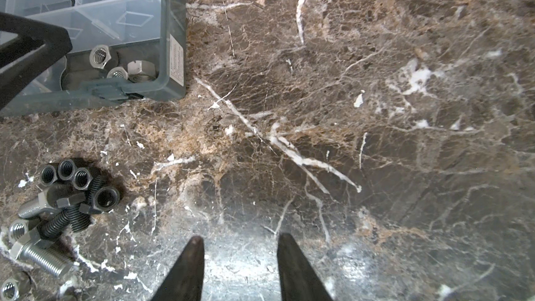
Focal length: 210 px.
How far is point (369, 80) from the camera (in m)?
0.175
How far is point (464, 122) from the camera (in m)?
0.159
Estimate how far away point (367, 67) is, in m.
0.177
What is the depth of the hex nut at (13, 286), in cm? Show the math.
Real span ~ 2.2 cm
Opposite edges: (7, 279), (22, 296)
Span in the image = sqrt((22 - 7)**2 + (296 - 279)**2) = 23 px
Distance from the camera = focal length * real span / span in the image = 210 * 2.2 / 23 = 20.1 cm
